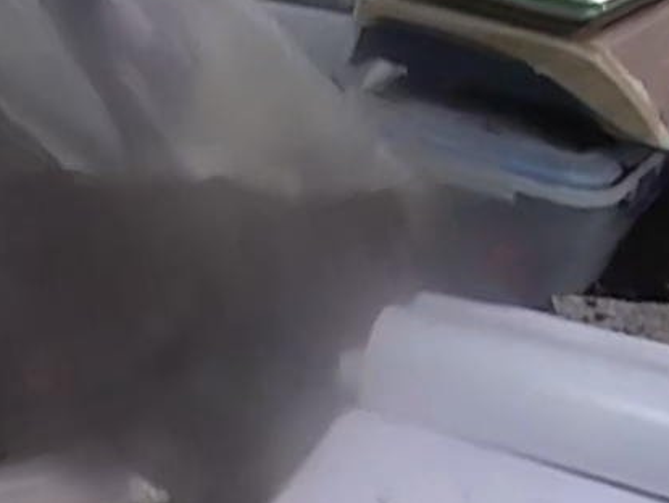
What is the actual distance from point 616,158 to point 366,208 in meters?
0.232

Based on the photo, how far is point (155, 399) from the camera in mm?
717

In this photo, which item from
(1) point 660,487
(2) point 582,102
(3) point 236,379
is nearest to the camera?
(1) point 660,487

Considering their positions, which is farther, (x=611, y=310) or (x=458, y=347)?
(x=611, y=310)

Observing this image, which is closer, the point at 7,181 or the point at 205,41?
the point at 7,181

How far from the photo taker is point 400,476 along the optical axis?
657 millimetres

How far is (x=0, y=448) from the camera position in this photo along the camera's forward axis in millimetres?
652

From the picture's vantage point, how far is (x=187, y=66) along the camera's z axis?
2.622 ft

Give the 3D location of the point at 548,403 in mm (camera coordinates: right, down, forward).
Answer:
(157, 111, 708)

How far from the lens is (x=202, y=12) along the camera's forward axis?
82.4 centimetres

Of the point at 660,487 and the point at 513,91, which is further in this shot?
the point at 513,91

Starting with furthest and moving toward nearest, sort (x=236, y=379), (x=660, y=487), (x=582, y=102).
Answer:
1. (x=582, y=102)
2. (x=236, y=379)
3. (x=660, y=487)

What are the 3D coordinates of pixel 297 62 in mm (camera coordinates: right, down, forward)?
(-32, -164, 872)

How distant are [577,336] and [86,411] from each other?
1.265 ft

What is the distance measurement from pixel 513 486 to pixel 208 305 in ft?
0.871

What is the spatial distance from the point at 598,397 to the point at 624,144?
27.5 centimetres

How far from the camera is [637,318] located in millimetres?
888

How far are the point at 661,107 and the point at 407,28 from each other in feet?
0.825

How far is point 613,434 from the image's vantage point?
0.692 meters

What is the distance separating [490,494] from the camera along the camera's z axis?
2.124ft

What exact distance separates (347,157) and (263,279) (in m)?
0.154

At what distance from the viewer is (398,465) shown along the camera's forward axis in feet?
2.185

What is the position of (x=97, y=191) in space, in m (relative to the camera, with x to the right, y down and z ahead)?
(-0.171, -0.043, 0.732)
